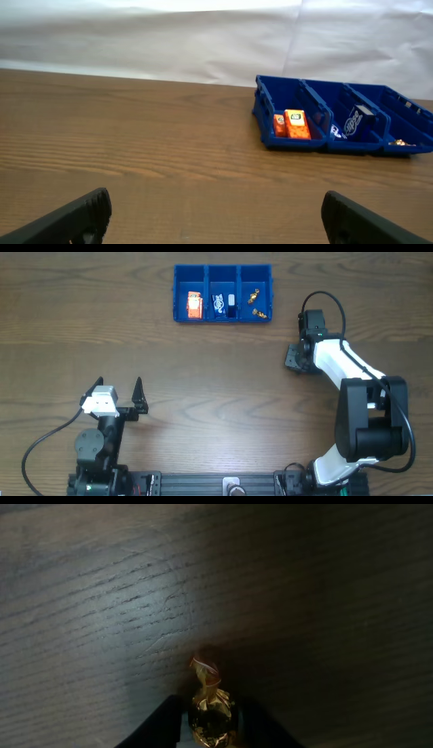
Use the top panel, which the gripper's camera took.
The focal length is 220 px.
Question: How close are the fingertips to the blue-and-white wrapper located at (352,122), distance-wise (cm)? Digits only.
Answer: 41.1

